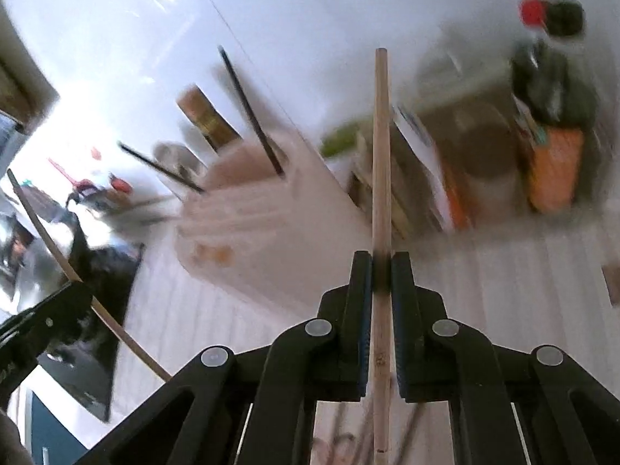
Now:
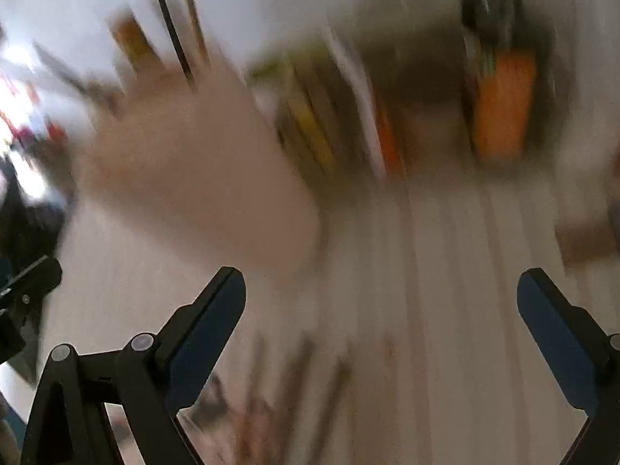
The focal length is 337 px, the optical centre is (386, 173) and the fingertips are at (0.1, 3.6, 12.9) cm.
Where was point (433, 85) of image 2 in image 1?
[491, 148]
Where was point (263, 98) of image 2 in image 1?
[335, 167]
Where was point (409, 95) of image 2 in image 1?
[470, 159]
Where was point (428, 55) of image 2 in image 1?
[484, 120]
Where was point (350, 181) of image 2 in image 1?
[422, 240]
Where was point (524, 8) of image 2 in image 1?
[570, 83]
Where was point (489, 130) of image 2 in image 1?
[543, 189]
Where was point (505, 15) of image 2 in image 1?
[554, 90]
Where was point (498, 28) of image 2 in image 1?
[548, 101]
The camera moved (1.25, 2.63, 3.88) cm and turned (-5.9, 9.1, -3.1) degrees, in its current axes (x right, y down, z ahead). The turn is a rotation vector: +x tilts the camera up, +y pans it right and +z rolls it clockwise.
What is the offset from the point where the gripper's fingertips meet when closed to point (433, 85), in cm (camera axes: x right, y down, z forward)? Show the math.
Same point in image 1: (491, 148)
Lens distortion: too large to triangulate
Depth by eye ≈ 26.1 cm
Right of the camera ≈ 3.7 cm
Down from the camera ≈ -7.0 cm
Offset = (right, down, depth) − fingertips = (3.7, -7.0, 26.1) − (0.1, 3.6, 12.9) = (3.6, -10.6, 13.2) cm
Would closing now pinch that exact spot? no
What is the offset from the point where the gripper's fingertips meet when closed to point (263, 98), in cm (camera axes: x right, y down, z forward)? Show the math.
Same point in image 1: (335, 167)
Lens distortion: too large to triangulate
Depth by eye ≈ 28.9 cm
Right of the camera ≈ -11.3 cm
Down from the camera ≈ -6.9 cm
Offset = (right, down, depth) − fingertips = (-11.3, -6.9, 28.9) − (0.1, 3.6, 12.9) = (-11.4, -10.5, 16.0) cm
Would closing now pinch that exact spot? no
